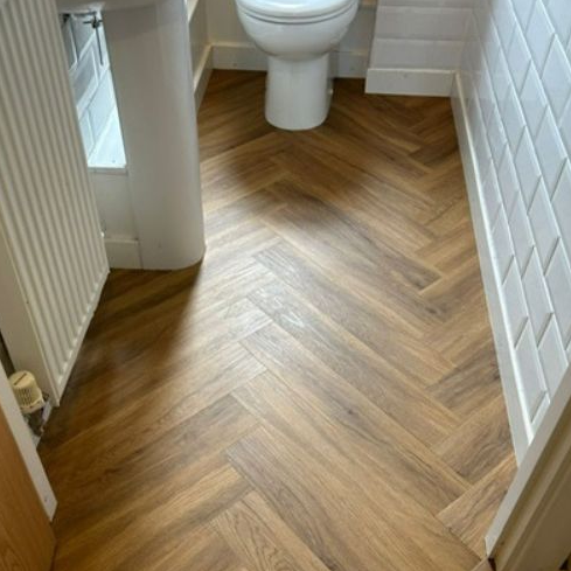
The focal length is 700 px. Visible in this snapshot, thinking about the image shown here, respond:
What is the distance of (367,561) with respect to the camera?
1315mm

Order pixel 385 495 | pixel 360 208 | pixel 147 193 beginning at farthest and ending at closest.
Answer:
pixel 360 208
pixel 147 193
pixel 385 495

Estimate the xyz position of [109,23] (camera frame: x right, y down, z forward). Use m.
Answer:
(-0.37, -0.54, 1.46)

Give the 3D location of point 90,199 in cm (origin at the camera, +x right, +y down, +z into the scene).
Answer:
(-42, -19, 152)

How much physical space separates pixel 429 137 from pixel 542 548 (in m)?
1.53

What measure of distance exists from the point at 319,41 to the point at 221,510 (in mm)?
1393

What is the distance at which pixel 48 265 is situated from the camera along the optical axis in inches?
50.8

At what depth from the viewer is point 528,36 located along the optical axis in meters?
1.66

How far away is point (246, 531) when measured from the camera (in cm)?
135

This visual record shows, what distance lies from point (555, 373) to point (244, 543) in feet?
2.19

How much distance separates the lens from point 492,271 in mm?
1803

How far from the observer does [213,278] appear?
1875mm

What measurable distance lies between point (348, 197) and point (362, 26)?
2.55ft

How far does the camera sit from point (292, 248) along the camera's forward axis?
197 cm

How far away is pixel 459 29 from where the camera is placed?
7.88ft

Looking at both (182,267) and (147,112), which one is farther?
(182,267)

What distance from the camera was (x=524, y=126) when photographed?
1.63m

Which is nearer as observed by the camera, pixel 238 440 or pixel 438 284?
pixel 238 440

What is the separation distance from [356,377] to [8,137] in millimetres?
921

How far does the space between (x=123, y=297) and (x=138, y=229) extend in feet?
0.59

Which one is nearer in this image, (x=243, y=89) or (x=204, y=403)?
(x=204, y=403)

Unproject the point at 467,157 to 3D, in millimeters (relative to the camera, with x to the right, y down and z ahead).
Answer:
(566, -399, 2203)

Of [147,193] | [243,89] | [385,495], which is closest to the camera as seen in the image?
[385,495]
